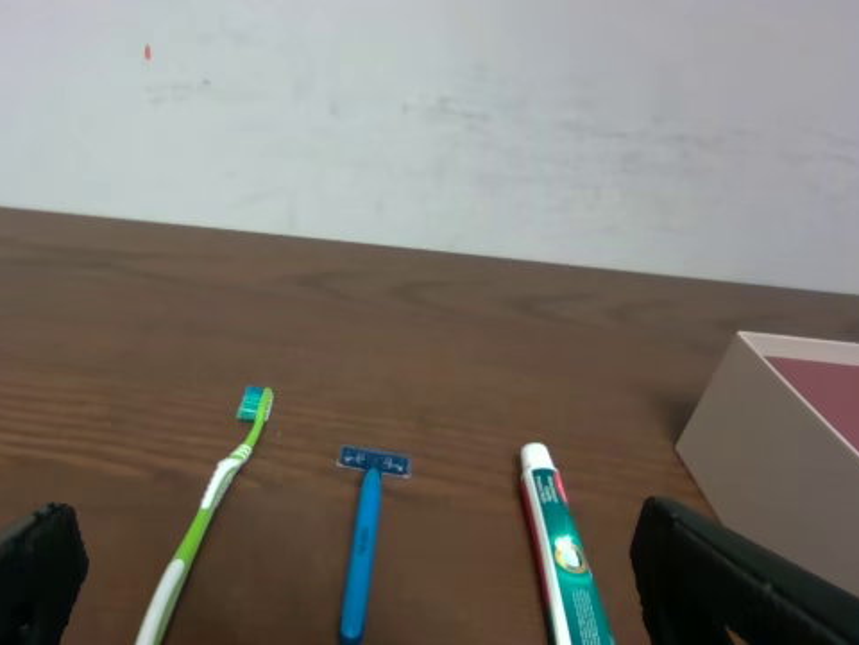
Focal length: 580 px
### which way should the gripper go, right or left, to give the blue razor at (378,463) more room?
Left

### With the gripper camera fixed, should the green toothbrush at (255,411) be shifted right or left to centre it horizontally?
Right

